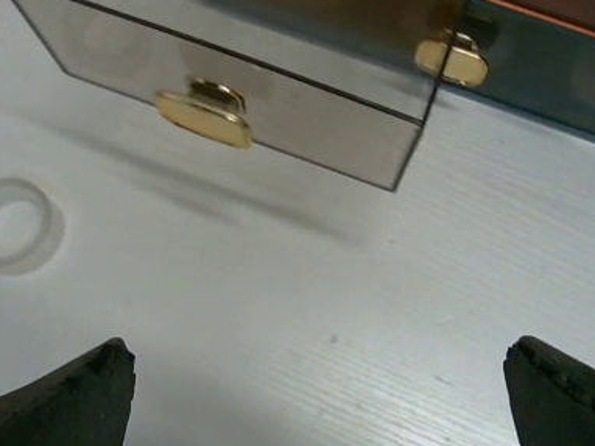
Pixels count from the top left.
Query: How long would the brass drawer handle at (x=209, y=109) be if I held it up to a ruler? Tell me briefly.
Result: Measured along its longest side, the brass drawer handle at (x=209, y=109) is about 3.5 cm.
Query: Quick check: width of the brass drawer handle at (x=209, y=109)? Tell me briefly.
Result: The brass drawer handle at (x=209, y=109) measures 2.2 cm across.
